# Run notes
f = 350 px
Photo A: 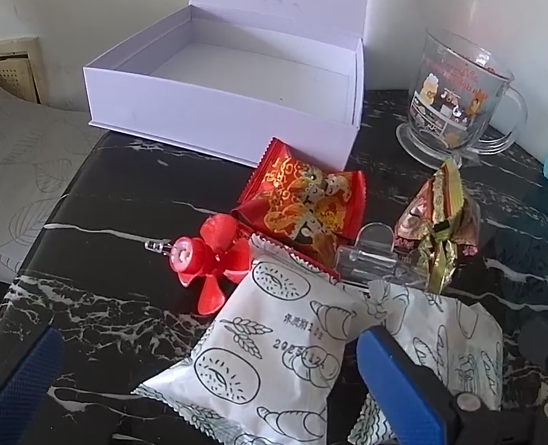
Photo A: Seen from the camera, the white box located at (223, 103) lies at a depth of 23.8 centimetres.
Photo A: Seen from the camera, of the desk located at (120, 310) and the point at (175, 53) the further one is the point at (175, 53).
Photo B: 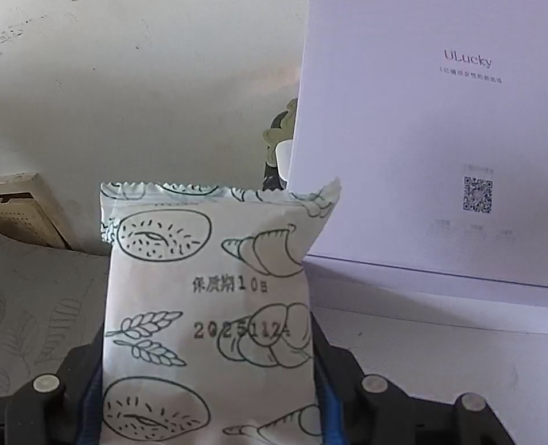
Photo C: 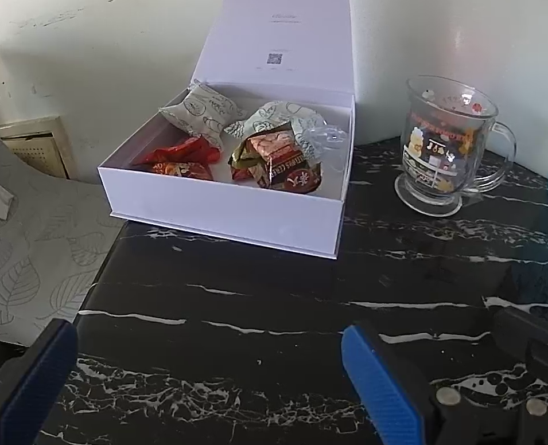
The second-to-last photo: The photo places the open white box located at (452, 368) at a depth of 19.3 centimetres.
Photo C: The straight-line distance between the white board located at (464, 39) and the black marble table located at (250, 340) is 42.4 centimetres.
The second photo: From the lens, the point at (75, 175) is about 53.8 centimetres away.
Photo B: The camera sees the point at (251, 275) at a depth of 8.8 centimetres.
